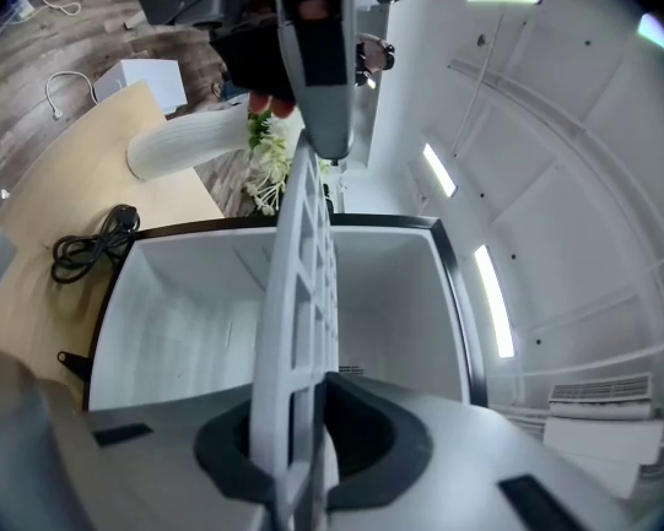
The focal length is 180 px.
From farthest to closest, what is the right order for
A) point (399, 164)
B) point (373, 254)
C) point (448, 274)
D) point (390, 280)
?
1. point (399, 164)
2. point (390, 280)
3. point (373, 254)
4. point (448, 274)

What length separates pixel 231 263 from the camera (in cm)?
23.4

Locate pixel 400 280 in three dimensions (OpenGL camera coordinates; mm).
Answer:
(100, -21, -262)

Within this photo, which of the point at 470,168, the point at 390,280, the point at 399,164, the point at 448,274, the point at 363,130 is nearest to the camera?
the point at 448,274

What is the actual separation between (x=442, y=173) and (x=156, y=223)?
324.3 centimetres

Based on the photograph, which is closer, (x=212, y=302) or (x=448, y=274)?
(x=448, y=274)

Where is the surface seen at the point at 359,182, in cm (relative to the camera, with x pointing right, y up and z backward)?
(69.3, 212.1, -451.5)

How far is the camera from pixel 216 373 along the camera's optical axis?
28.3cm

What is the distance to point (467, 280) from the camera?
257.0cm

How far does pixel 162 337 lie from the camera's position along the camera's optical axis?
23.7 centimetres

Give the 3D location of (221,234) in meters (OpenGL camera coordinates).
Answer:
(-0.127, 0.037, -0.194)

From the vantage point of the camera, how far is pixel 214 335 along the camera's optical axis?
1.035ft

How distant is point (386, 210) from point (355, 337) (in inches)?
163.18

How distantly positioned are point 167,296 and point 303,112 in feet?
1.202

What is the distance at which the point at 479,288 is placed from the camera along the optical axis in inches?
91.64

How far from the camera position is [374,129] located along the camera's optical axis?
3.725 metres

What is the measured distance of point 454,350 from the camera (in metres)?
0.141

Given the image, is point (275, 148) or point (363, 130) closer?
point (275, 148)

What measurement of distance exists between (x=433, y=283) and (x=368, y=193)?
179.44 inches

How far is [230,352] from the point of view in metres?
0.306

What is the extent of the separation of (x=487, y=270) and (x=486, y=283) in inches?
5.74

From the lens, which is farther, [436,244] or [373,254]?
[373,254]

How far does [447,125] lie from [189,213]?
14.627 feet
